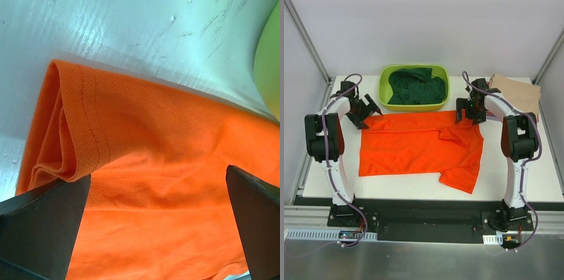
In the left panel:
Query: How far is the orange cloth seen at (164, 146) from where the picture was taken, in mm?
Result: Approx. 153 millimeters.
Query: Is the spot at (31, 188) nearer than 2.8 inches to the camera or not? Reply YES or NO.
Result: NO.
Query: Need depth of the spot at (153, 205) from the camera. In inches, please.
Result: Approx. 7.7 inches.
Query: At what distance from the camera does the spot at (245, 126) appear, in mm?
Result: Approx. 189 millimeters.
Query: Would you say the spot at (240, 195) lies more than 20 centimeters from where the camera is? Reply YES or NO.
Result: NO.
